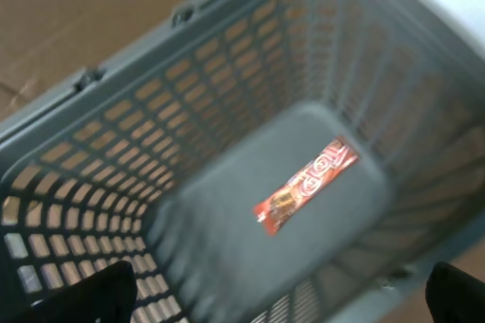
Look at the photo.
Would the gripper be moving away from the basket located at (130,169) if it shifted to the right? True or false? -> True.
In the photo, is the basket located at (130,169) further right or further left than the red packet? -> left
